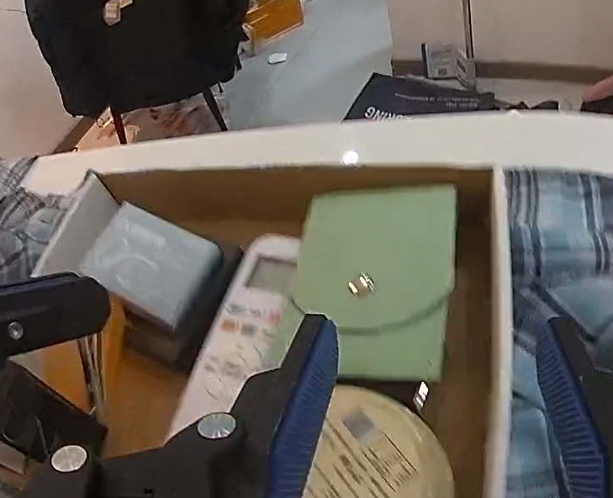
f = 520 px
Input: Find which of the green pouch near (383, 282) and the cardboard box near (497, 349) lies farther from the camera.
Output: green pouch
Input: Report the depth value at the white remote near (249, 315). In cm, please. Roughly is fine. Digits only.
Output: 24
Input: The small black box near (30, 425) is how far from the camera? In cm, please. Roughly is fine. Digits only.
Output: 19
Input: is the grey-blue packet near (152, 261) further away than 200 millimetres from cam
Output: yes
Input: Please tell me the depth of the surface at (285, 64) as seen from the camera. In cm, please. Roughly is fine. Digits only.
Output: 192
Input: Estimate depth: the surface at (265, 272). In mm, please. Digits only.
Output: 250
